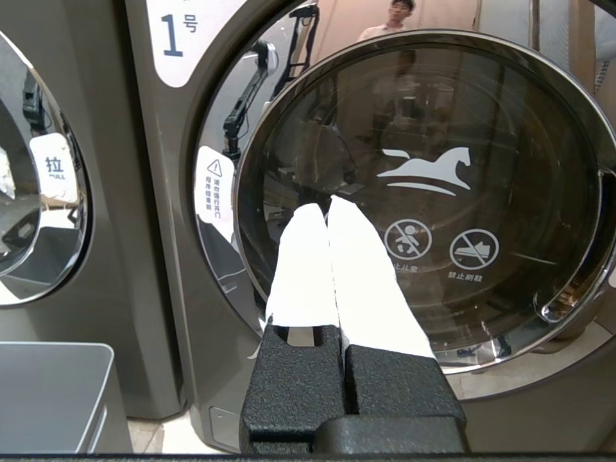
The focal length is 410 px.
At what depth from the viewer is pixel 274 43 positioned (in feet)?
1.334

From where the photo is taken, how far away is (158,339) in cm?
74.8

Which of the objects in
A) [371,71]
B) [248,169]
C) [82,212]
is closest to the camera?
[371,71]

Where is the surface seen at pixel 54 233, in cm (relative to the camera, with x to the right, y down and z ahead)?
(-38.4, 0.4, 61.6)

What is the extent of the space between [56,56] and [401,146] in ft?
1.356

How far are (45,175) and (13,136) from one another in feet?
0.211

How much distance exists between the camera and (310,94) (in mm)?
429

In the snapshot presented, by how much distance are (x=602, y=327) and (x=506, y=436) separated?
0.749 ft

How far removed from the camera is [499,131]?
41.9 cm

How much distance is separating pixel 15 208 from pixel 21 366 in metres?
0.272

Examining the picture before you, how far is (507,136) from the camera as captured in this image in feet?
1.378

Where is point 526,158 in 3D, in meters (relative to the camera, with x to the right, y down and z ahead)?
(0.219, -0.073, 0.428)

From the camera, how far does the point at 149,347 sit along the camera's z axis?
2.460 feet

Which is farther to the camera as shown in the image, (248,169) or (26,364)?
(26,364)

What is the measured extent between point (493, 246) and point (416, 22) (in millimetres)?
251

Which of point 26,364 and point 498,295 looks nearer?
point 498,295

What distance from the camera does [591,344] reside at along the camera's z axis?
517 millimetres

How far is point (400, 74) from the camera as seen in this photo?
1.334 ft

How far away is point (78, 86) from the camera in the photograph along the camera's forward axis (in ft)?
1.629

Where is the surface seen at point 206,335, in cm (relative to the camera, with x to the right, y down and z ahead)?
(-16.0, 16.5, 65.2)

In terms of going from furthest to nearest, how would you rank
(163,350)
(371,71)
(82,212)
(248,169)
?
(163,350) > (82,212) > (248,169) > (371,71)

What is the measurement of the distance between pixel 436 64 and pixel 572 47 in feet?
0.368

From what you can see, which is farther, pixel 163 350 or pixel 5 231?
pixel 163 350
